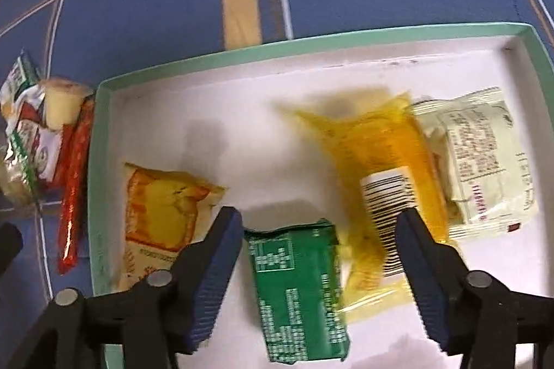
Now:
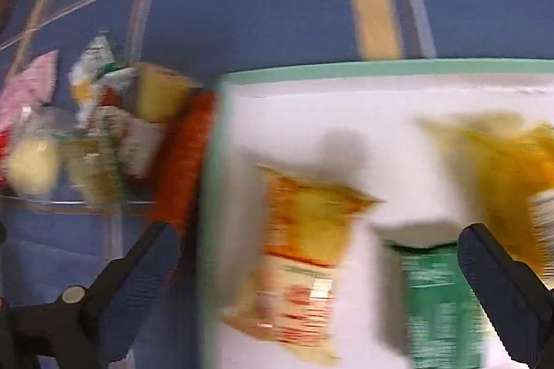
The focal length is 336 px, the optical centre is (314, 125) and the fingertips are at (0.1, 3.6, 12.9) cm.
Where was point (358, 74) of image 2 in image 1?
[208, 67]
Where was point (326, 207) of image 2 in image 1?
[172, 196]
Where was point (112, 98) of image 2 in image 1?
[27, 112]
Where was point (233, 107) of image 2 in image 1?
[107, 111]
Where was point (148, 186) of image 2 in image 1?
[56, 188]
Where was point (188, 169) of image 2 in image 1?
[76, 169]
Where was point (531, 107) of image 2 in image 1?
[404, 79]
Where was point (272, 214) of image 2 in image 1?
[130, 204]
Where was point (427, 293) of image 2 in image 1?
[272, 278]
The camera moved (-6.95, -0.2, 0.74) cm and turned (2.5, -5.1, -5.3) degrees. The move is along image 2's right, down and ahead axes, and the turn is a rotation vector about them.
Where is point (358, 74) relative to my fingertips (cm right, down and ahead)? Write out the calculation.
In image 1: (208, 67)
Lens distortion: small
Without the rotation = (208, 67) rotated by (-2.5, 5.1, 5.3) degrees = (246, 75)
Parallax in x = 246 - 358 = -112 px
Pixels from centre = 246 - 314 = -68 px
Depth = (focal length · move right - pixels from centre · move ahead) / parallax = (336 · (-6.95) - (-68) · 0.74) / (-112) = (-2335.2 - (-50.32)) / (-112) = -2284.88 / (-112) = 20.4 cm
Right of the camera = (x - centre x) · depth / focal length = (358 - 314) · 20.4 / 336 = 2.7 cm
Down from the camera = (y - centre y) · depth / focal length = (74 - 125) · 20.4 / 336 = -3.1 cm
From the fingertips = (right, down, depth) - fingertips = (2.7, -3.1, 20.4) - (0.1, 3.6, 12.9) = (2.6, -6.7, 7.5) cm
Between the fingers? no
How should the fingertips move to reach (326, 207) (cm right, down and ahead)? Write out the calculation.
In image 1: (172, 196)
Lens distortion: too large to triangulate
Estimated depth ≈ 15.9 cm
Right of the camera = (x - centre x) · depth / focal length = (326 - 314) · 15.9 / 336 = 0.6 cm
Down from the camera = (y - centre y) · depth / focal length = (207 - 125) · 15.9 / 336 = 3.9 cm
From the fingertips = (right, down, depth) - fingertips = (0.6, 3.9, 15.9) - (0.1, 3.6, 12.9) = (0.5, 0.3, 3.0) cm
Between the fingers? no
